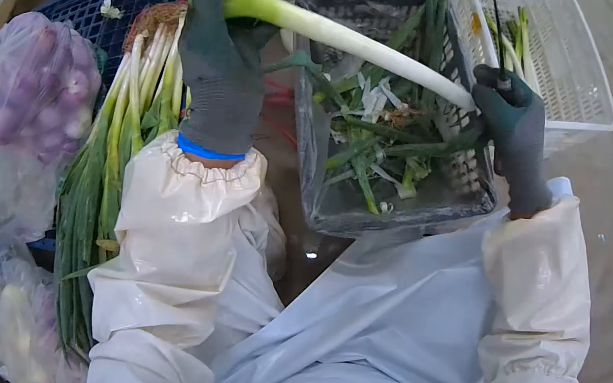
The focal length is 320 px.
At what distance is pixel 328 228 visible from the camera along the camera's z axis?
20.20 inches

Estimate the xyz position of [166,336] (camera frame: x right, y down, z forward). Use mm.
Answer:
(-137, 146, 263)

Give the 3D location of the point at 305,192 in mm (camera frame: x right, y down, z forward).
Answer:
(-1, 1, 524)

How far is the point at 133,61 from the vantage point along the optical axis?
64.4 centimetres

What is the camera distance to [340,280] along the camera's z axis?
520 mm

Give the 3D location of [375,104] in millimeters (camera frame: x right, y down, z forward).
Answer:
(167, -210, 727)

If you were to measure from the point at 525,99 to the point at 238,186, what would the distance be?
0.304 meters

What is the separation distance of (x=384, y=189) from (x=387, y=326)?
15.10 inches

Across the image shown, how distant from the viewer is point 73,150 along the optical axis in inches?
27.29

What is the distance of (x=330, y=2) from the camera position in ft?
1.908

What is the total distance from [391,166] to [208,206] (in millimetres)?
600

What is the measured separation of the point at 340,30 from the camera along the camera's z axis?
254 mm

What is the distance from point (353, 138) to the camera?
73.2 cm

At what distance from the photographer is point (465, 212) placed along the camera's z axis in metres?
0.492

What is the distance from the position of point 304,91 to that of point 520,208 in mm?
420

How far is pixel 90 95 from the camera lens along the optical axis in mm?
649

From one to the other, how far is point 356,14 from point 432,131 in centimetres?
32.3
